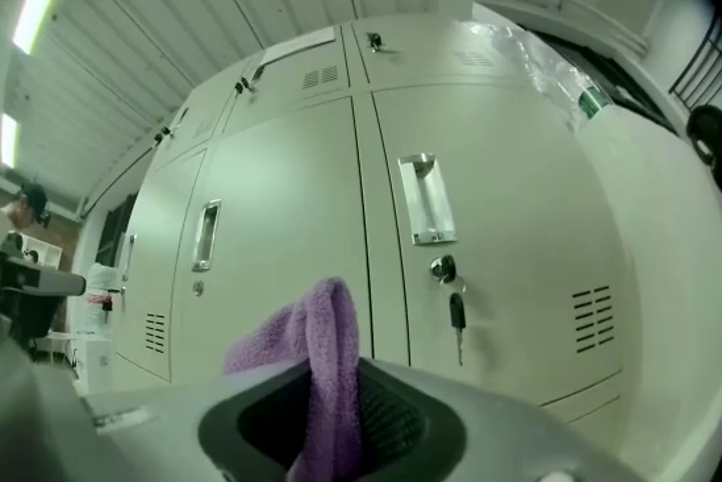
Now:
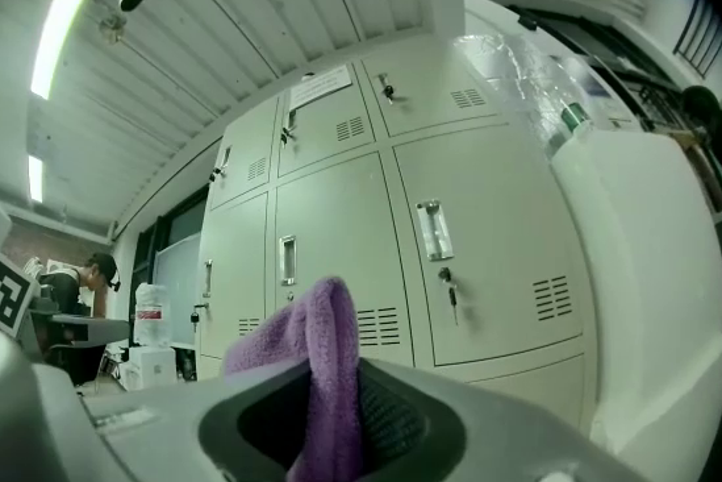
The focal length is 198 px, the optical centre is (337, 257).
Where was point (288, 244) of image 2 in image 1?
[211, 212]
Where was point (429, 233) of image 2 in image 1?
[417, 201]
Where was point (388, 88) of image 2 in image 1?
[375, 38]
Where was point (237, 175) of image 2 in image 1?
[184, 135]
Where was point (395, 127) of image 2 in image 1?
[377, 74]
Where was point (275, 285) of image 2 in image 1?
[186, 269]
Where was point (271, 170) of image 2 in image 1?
[218, 125]
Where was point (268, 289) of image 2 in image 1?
[179, 274]
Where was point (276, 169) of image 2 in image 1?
[224, 123]
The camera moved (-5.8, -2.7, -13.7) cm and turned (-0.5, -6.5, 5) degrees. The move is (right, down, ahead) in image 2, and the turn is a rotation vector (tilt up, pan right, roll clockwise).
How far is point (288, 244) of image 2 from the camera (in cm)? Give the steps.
Same point in image 1: (211, 212)
Lens distortion: too large to triangulate
Depth ~ 42.8 cm
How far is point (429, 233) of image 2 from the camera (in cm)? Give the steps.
Same point in image 1: (417, 201)
Lens distortion: small
With the camera's turn undone = (417, 201) rotated by (0.5, 6.5, -5) degrees = (439, 188)
Shift in y = 188 - 233 = -45 px
Pixels from centre = 188 - 257 = -69 px
Depth = (focal length * move down - pixels from centre * move ahead) / shift = (198 * (-2.7) - (-69) * (-13.7)) / (-45) = (-534.6 - 945.3) / (-45) = -1479.9 / (-45) = 32.9 cm
